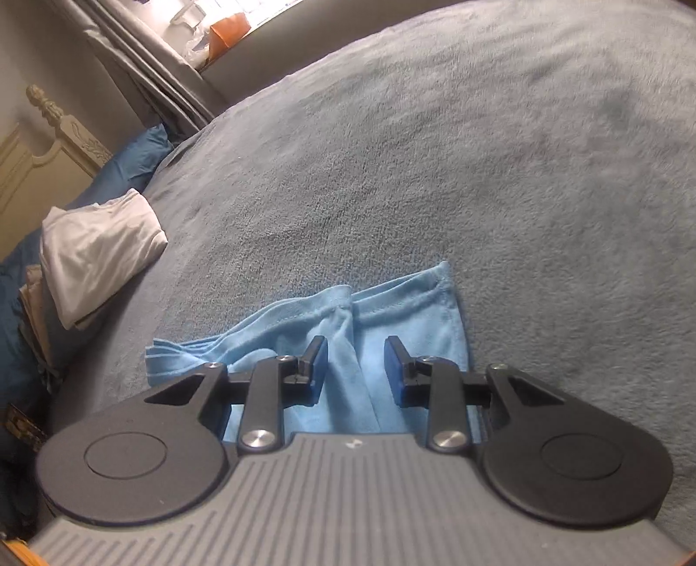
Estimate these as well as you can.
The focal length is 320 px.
Tell me the distance from the viewpoint to the surface at (189,28).

The camera is separated from the surface at (189,28) by 57.7 in.

Can you see the garment? Reply YES or NO.

YES

How long would a straight line from the surface at (266,180) to the surface at (128,225) be?

Going straight from the surface at (266,180) to the surface at (128,225) covers 12.0 in.

